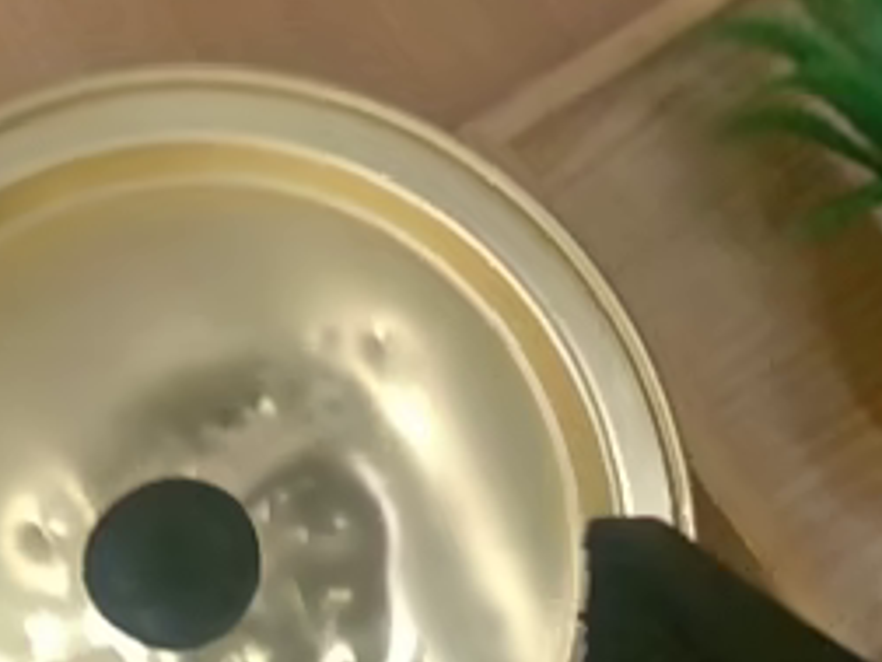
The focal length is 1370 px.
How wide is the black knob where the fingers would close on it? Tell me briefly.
28 mm
